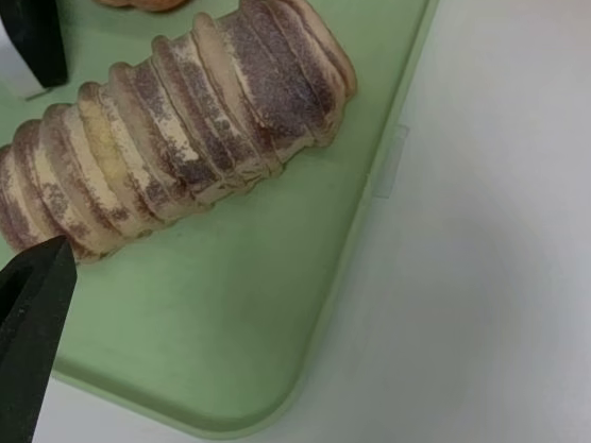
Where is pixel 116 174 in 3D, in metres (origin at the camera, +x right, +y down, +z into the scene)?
(-0.067, -0.017, 0.258)

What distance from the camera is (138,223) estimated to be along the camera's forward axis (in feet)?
0.88

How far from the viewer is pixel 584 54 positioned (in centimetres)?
27.2

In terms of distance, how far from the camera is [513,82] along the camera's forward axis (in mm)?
276

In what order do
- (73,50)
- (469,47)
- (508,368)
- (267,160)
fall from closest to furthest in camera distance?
(508,368) < (267,160) < (469,47) < (73,50)

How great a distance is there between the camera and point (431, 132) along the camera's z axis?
0.910 ft

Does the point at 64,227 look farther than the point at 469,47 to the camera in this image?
No

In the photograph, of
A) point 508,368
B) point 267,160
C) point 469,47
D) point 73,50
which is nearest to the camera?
point 508,368

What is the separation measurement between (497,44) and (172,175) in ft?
0.45

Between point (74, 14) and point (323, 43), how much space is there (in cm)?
14.0

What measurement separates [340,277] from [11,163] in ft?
0.45

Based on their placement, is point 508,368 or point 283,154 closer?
point 508,368

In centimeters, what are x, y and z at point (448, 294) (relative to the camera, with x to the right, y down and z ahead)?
(5.6, 2.8, 25.6)

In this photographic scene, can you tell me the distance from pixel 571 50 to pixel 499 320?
0.357 feet

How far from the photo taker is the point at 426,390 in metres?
0.25

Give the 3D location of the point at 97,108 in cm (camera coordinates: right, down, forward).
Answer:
(-7.6, -4.2, 26.5)

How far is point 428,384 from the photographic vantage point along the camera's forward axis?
248mm

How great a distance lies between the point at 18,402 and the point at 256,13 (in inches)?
7.85

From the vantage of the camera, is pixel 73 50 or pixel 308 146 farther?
pixel 73 50

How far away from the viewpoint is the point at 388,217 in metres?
0.27

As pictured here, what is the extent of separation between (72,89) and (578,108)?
21.7 centimetres

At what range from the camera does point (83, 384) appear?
0.28 metres

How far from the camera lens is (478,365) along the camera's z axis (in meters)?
0.25
